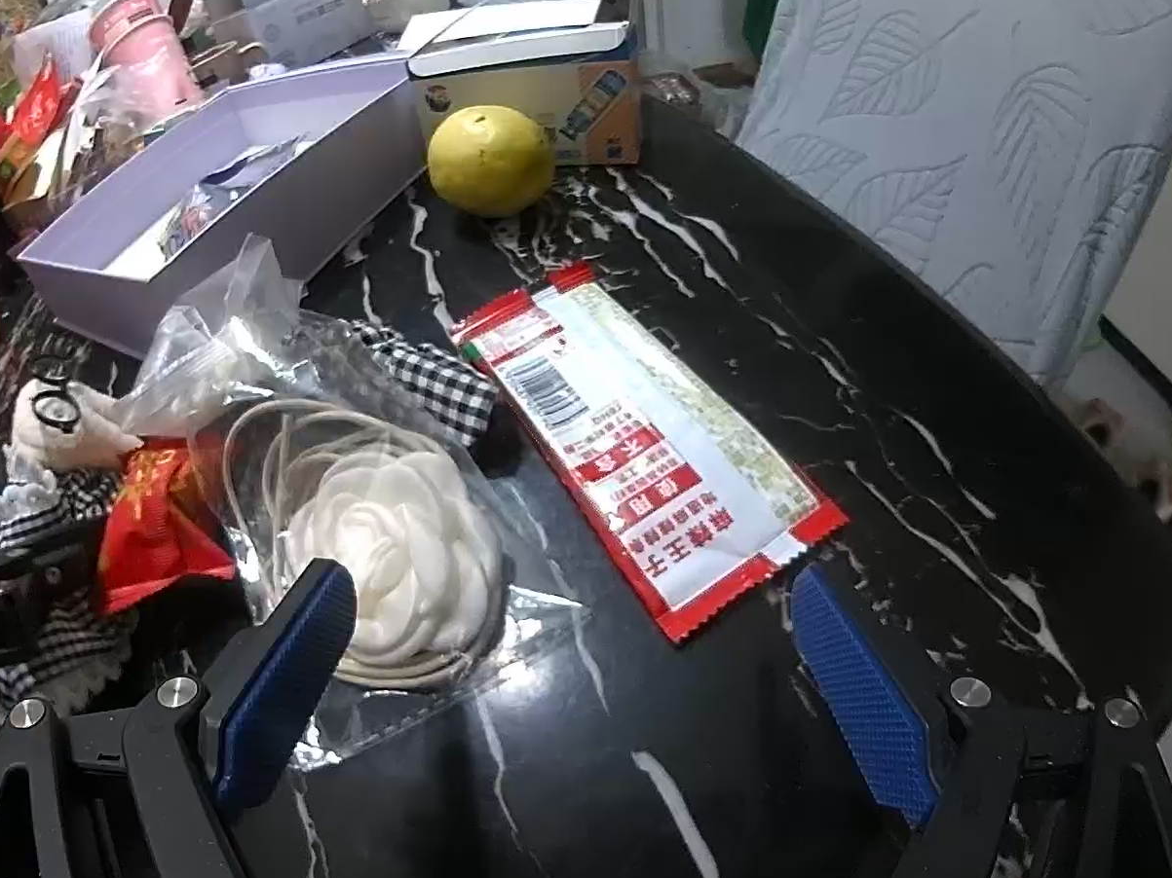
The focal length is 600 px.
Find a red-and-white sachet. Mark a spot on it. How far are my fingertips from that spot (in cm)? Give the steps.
Where the fingertips would meet: pixel (579, 560), depth: about 12.9 cm
Red-and-white sachet: pixel (646, 472), depth: about 16.2 cm
Forward = object depth - fingertip depth = 16.2 - 12.9 = 3.3 cm
Right of the fingertips: about 1.8 cm
Down from the fingertips: about -1.5 cm
Distance = sqrt(forward^2 + right^2 + down^2) = sqrt(3.3^2 + 1.8^2 + (-1.5)^2) = 4.0 cm
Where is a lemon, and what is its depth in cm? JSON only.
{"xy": [490, 161], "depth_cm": 23.7}
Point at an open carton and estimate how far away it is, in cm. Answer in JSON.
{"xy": [529, 73], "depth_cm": 26.3}
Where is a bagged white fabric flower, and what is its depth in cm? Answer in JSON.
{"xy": [393, 550], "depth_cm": 14.4}
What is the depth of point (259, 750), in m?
0.07
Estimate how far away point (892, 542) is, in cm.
14.6
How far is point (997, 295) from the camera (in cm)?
36.1
